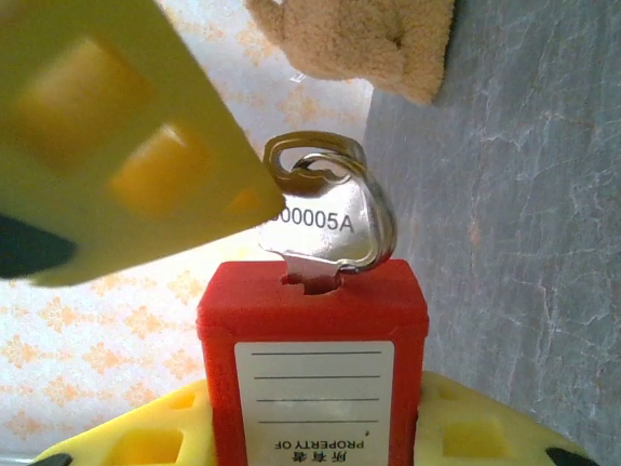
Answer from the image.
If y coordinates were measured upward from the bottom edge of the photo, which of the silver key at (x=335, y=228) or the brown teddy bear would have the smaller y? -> the silver key
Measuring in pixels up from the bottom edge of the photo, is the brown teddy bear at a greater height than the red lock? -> yes
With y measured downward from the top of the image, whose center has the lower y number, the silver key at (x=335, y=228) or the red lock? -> the silver key
